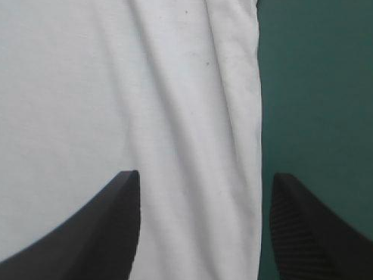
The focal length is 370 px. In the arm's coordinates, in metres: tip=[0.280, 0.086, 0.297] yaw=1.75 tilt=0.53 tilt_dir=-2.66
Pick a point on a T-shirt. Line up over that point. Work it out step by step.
T-shirt: at (74, 50)
Spot straight below the gripper: (238, 172)
Gap right in the picture ≈ -0.158 m
Gap up in the picture ≈ 0.108 m
Picture right, in the arm's axes = (cos(yaw), sin(yaw)) = (cos(1.75), sin(1.75)) = (-0.178, 0.984)
Picture up, in the arm's axes = (-sin(yaw), cos(yaw)) = (-0.984, -0.178)
Move = gap right · picture right + gap up · picture up = -0.158 · (-0.178, 0.984) + 0.108 · (-0.984, -0.178) = (-0.078, -0.175) m
Goal = tip + move = (0.280, 0.086) + (-0.078, -0.175) = (0.202, -0.089) m
Length of the move = √((-0.078)² + (-0.175)²) = 0.192 m
Already lined up (within 0.02 m)? 0.192 ≥ 0.02, so no
